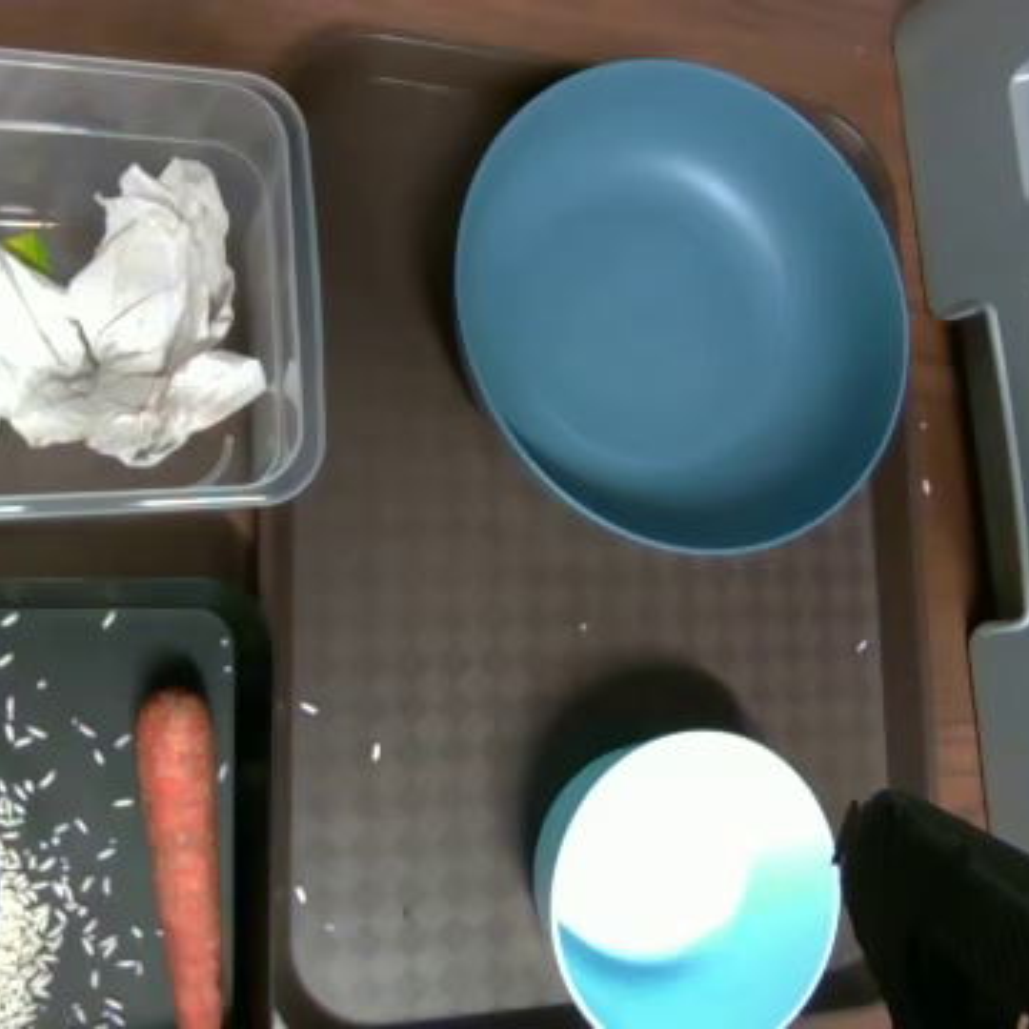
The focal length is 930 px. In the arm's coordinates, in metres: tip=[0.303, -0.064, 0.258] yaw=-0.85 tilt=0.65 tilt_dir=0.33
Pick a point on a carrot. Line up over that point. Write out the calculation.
Carrot: at (170, 724)
Going straight down, the gripper lands at: (210, 703)
Error right in the image ≈ -0.014 m
Error up in the image ≈ -0.007 m
Image right, in the arm's axes = (cos(yaw), sin(yaw)) = (cos(-0.85), sin(-0.85)) = (0.660, -0.751)
Image up, in the arm's axes = (-sin(yaw), cos(yaw)) = (0.751, 0.660)
Move = error right × image right + error up × image up = -0.014 × (0.660, -0.751) + (-0.007) × (0.751, 0.660) = (-0.014, 0.006) m
Goal = tip + move = (0.303, -0.064) + (-0.014, 0.006) = (0.289, -0.058) m
Length of the move = √((-0.014)² + 0.006²) = 0.015 m
Lined up to begin with (within 0.02 m)? 0.015 < 0.02, so yes
